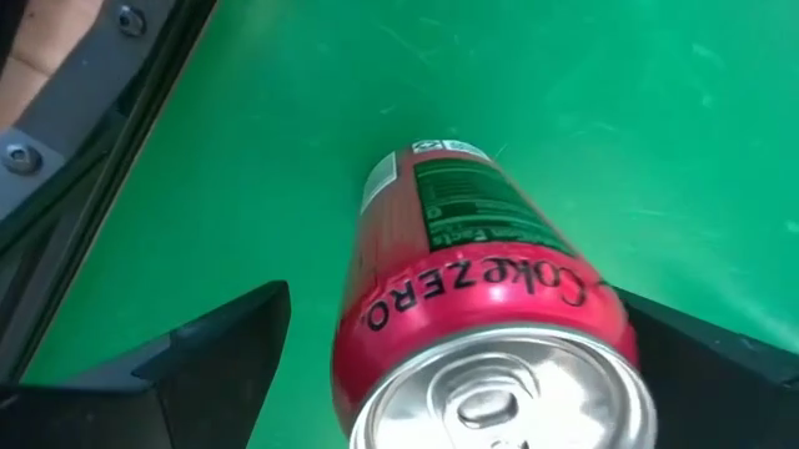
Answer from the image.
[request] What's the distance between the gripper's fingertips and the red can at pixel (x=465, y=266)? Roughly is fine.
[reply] 4 cm in a straight line.
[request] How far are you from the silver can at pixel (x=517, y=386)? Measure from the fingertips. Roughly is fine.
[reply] That's about 4 cm.
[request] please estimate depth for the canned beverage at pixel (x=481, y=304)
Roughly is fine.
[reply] About 7 cm.
